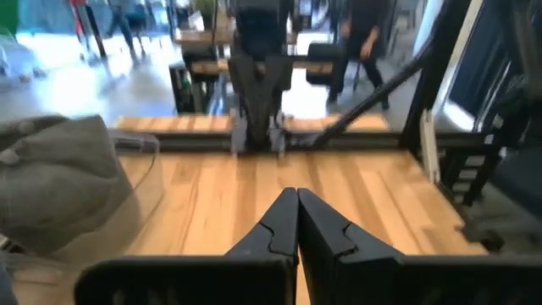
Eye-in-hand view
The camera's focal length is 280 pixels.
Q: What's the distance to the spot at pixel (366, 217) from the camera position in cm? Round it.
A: Approximately 49 cm.
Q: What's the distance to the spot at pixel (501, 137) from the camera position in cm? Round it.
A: Approximately 67 cm.
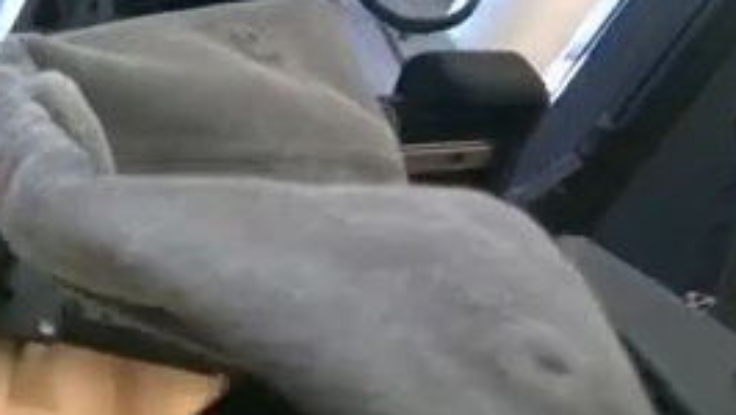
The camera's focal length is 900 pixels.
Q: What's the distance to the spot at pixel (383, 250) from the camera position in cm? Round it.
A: Approximately 7 cm.
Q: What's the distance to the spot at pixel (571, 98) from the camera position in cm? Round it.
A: Approximately 310 cm.
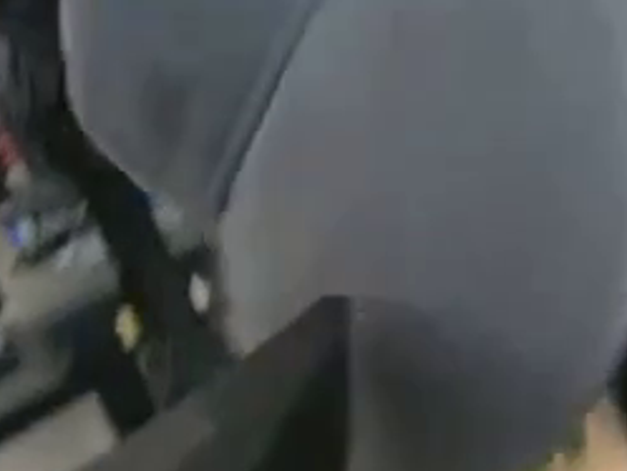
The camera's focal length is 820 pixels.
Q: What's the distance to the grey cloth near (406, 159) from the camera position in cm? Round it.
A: Approximately 10 cm.
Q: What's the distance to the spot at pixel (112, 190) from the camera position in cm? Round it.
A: Approximately 64 cm.
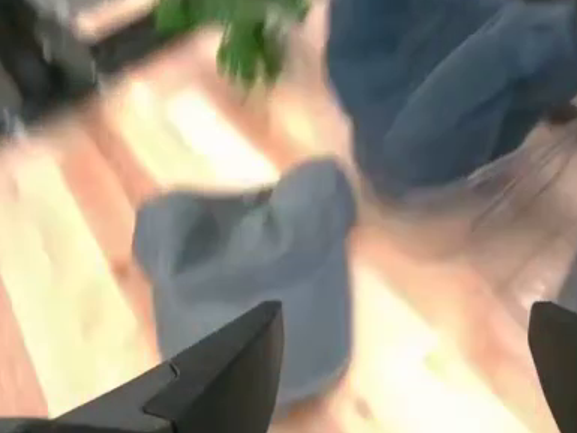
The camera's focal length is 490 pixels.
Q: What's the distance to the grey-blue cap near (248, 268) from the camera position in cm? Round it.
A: Approximately 35 cm.
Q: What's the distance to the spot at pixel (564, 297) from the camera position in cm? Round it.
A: Approximately 29 cm.
